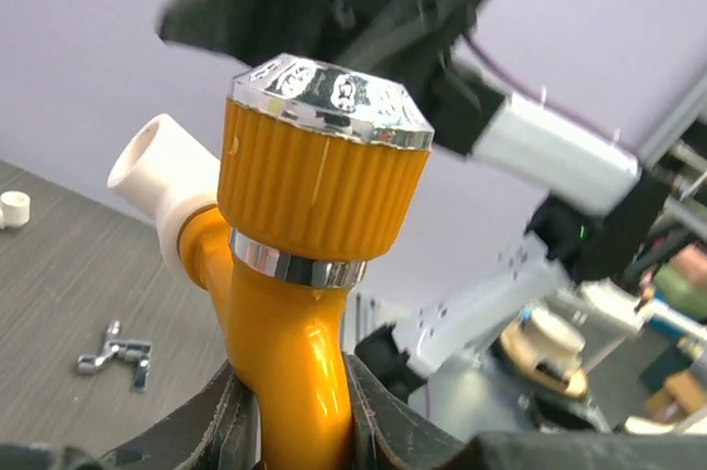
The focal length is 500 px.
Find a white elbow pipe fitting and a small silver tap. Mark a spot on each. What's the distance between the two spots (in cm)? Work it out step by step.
White elbow pipe fitting: at (6, 211), depth ≈ 64.2 cm
Small silver tap: at (128, 349), depth ≈ 58.5 cm
Offset across the image ≈ 25.3 cm
Depth offset = 64.2 − 58.5 = 5.7 cm
Distance = √(offset across the image² + depth offset²) = √(25.3² + 5.7²) = 25.9 cm
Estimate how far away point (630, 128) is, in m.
0.704
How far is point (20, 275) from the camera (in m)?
0.621
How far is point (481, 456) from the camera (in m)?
0.039
